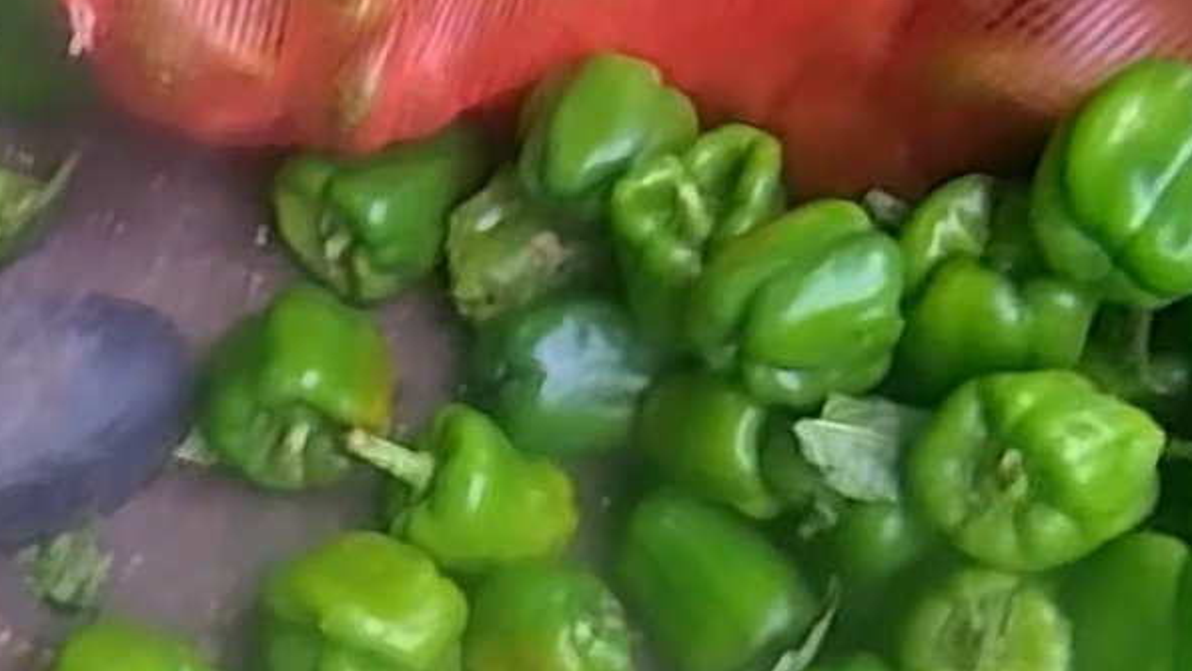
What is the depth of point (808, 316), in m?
0.565
